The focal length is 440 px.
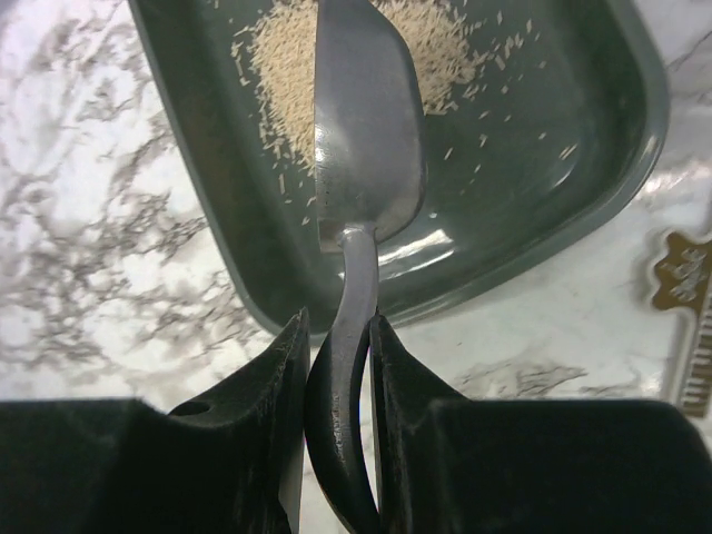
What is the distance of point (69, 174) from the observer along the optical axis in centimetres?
46.9

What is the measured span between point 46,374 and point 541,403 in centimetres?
62.4

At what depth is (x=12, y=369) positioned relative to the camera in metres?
0.545

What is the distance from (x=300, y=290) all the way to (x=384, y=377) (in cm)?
22.9

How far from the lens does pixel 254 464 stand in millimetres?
69

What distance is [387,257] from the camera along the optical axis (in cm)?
30.1

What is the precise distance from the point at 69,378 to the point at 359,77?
510mm

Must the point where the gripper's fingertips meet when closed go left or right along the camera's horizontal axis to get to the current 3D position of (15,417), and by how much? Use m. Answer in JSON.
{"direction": "left", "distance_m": 0.021}

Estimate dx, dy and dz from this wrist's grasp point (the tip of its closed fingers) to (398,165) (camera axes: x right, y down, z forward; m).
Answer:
(0.020, -0.056, 0.002)

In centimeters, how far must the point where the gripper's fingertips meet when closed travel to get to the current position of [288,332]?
2.5

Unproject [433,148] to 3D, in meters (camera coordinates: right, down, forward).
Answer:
(0.048, -0.079, 0.284)

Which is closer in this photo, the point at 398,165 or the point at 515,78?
the point at 398,165

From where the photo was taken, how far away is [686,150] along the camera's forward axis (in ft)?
0.745

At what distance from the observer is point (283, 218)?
33.7cm

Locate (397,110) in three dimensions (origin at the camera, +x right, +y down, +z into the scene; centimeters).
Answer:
(1.3, -5.5, 15.1)

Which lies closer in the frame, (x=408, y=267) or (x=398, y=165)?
(x=398, y=165)

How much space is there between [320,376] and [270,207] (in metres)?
0.234

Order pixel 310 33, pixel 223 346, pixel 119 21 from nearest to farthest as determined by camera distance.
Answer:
pixel 310 33 → pixel 223 346 → pixel 119 21

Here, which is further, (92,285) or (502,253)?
(92,285)

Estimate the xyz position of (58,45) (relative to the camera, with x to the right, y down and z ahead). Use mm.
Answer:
(-325, -243, 467)

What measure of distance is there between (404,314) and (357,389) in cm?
13.5

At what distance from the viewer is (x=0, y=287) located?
0.547m

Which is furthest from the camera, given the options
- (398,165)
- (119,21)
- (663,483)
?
(119,21)

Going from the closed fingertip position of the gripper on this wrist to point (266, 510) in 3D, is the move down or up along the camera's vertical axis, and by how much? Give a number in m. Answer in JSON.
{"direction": "down", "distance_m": 0.024}

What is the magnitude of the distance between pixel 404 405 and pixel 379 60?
0.124m

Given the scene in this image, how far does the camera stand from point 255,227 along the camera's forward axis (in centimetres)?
31.8

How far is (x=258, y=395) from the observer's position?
83 millimetres
